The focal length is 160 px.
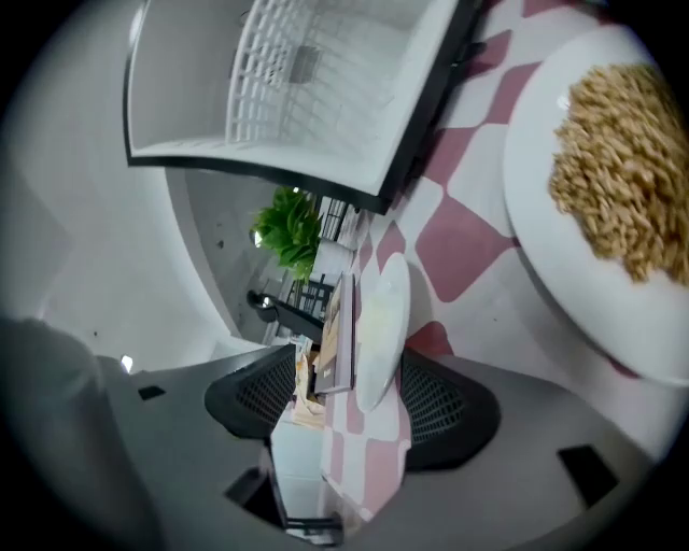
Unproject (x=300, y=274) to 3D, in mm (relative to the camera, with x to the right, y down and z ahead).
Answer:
(-119, 13, 434)

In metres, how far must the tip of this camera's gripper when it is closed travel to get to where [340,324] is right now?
0.177

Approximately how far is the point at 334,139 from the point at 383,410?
0.458m

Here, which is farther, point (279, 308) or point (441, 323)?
point (279, 308)

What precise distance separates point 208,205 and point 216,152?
10.683 feet

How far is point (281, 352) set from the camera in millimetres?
78

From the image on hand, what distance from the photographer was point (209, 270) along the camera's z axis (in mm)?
1711

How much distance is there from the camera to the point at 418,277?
0.494ft

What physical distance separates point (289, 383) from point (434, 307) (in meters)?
0.117

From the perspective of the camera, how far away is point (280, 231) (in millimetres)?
360

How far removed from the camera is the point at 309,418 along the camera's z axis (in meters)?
0.993

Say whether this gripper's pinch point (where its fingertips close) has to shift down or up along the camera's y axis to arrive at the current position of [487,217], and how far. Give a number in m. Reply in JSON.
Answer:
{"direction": "up", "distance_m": 0.088}

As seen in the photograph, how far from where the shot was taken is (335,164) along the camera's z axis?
0.549 ft

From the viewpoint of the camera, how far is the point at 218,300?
81.25 inches

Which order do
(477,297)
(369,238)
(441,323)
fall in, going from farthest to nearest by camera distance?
(369,238)
(441,323)
(477,297)

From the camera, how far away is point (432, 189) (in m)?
0.154

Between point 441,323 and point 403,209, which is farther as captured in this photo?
point 403,209

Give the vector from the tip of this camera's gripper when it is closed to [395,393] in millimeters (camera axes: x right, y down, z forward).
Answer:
(54, 61, 20)

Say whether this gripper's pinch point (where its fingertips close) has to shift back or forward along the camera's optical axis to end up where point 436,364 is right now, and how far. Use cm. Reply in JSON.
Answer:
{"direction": "back", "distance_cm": 4.5}

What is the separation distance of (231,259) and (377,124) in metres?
4.365

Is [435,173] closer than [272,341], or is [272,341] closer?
[435,173]

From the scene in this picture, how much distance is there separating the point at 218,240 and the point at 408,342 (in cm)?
390.5

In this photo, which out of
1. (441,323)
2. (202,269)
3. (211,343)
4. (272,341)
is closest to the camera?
(441,323)

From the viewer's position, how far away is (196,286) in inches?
67.39

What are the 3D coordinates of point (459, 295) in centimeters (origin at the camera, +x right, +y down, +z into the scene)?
(7.9, 1.8, 9.9)

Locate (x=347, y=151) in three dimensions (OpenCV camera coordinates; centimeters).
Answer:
(0.5, -26.1, 31.2)

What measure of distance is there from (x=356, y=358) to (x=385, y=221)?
234 mm
